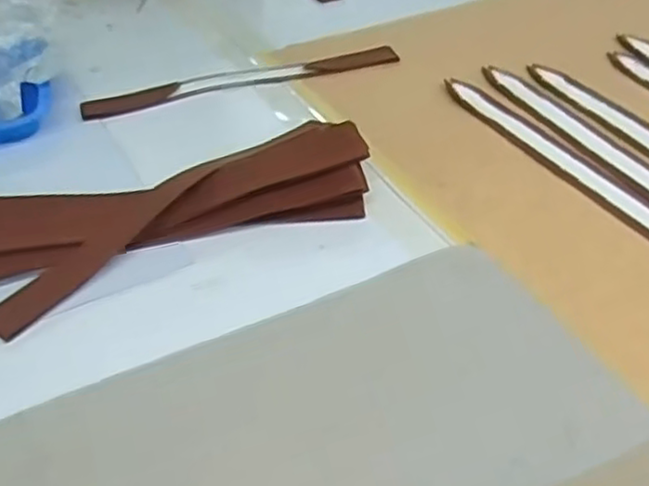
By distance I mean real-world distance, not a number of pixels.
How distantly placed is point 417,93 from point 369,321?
13.64 inches

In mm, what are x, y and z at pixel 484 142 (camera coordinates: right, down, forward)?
(145, -92, 638)

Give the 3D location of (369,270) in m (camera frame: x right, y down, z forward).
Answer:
(0.035, 0.021, 0.531)

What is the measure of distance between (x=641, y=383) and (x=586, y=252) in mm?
122

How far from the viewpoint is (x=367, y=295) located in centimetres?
47.2

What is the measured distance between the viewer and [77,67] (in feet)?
2.698

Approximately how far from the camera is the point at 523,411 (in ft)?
1.356

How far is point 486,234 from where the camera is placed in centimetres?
55.2

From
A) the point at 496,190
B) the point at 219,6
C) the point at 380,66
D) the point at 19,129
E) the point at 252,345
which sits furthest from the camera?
the point at 219,6

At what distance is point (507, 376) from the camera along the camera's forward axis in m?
0.425

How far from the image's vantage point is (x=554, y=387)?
0.419m

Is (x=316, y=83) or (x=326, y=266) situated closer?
(x=326, y=266)

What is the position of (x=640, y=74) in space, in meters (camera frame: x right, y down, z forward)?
(0.330, -0.176, 0.743)

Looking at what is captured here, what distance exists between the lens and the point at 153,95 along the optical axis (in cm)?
75.3

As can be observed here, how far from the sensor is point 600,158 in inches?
24.26

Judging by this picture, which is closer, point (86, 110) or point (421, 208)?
point (421, 208)

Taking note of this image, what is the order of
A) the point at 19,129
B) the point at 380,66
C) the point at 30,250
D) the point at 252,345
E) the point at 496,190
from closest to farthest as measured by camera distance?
the point at 252,345 < the point at 30,250 < the point at 496,190 < the point at 19,129 < the point at 380,66

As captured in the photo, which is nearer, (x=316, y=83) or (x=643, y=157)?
(x=643, y=157)

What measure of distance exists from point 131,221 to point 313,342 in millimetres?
198

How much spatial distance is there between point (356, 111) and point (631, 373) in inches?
14.75

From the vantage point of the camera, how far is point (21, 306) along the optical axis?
0.504 metres

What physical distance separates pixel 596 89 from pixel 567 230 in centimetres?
24.7

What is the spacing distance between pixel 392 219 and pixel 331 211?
5.0 cm
